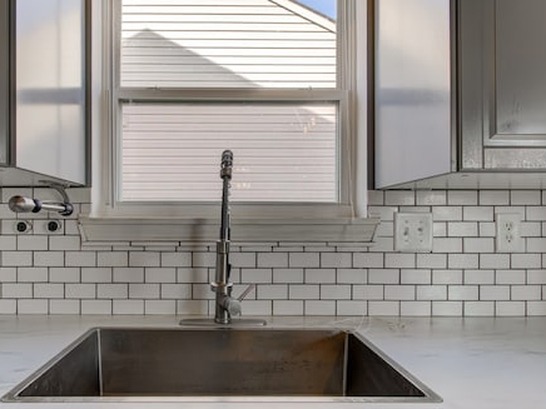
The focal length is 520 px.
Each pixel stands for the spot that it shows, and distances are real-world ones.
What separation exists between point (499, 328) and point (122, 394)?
1.01 meters

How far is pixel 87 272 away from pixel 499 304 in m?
1.23

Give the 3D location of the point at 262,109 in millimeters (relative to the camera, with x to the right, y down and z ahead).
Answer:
(-36, -300, 1639)

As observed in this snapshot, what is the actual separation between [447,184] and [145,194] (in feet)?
2.88

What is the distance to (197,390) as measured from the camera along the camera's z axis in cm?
132

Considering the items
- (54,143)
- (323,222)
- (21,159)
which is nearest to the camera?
(21,159)

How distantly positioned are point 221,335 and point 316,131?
71 cm

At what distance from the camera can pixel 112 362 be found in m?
1.32

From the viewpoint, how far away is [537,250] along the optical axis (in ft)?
5.28

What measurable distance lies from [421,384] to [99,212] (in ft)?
3.47

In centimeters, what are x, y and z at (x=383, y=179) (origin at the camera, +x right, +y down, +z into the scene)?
(31, -7, 148)

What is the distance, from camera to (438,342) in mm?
1248

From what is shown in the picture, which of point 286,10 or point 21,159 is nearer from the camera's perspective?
point 21,159

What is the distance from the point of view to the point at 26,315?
145 cm

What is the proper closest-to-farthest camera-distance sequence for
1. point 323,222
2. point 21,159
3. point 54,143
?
point 21,159 → point 54,143 → point 323,222

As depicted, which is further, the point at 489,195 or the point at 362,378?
the point at 489,195

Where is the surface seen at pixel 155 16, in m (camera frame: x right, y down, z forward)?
(-0.37, -0.60, 1.62)

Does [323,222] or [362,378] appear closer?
[362,378]

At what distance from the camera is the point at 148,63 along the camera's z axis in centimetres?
162

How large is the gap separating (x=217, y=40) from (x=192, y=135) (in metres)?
0.31

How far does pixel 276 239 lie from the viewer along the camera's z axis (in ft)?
4.96

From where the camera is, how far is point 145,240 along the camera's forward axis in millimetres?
1477

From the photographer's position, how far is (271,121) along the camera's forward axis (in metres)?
1.64
